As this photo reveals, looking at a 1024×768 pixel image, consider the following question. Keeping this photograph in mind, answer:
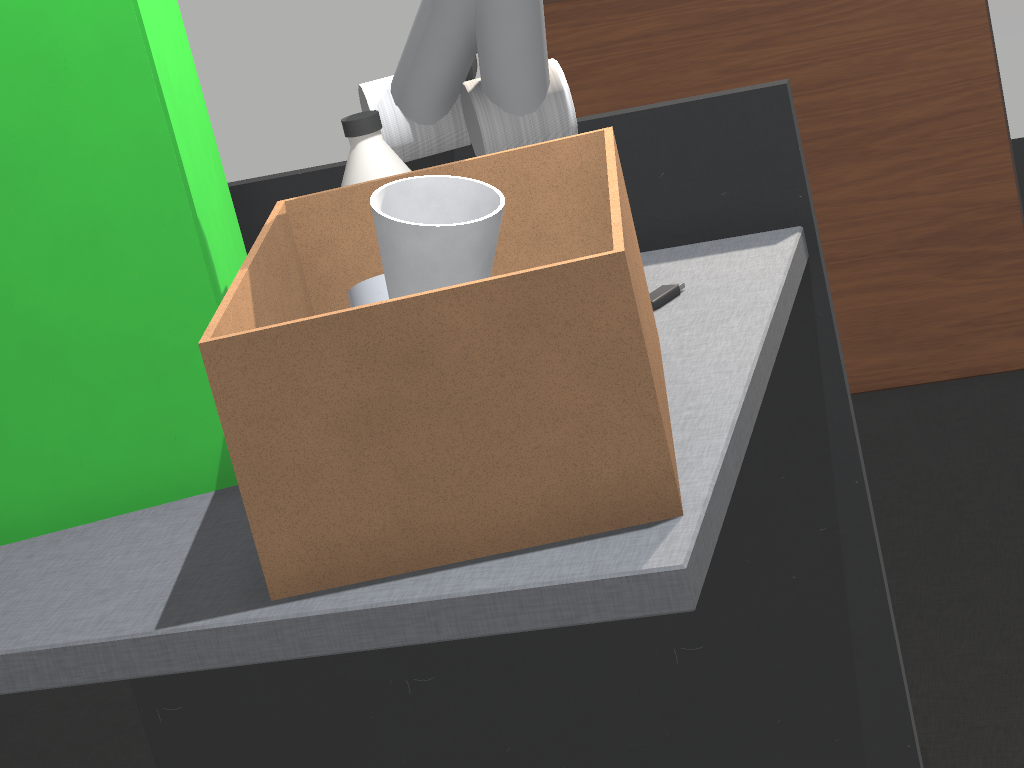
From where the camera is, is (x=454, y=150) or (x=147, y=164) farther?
(x=454, y=150)

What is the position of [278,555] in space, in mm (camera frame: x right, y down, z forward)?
(-143, 105, 1366)

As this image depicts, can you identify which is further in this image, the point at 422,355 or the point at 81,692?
the point at 81,692

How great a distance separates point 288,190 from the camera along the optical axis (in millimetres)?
2030

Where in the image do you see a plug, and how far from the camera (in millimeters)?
[665,294], 1799 millimeters

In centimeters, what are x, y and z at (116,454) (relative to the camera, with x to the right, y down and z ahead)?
(-28.4, 5.1, 159.4)

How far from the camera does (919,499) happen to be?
3.64 m

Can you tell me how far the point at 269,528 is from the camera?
1.36 m

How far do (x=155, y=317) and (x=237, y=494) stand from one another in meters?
0.14

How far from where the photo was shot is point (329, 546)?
1.36 meters

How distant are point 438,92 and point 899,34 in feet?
7.54

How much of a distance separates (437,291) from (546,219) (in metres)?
0.38

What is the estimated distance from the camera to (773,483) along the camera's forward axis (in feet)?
6.64

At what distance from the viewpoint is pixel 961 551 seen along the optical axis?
3406 millimetres

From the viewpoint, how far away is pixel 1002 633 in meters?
3.11

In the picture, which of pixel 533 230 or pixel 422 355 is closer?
pixel 422 355

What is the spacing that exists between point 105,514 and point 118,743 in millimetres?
1929

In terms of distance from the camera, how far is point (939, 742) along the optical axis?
9.376 feet
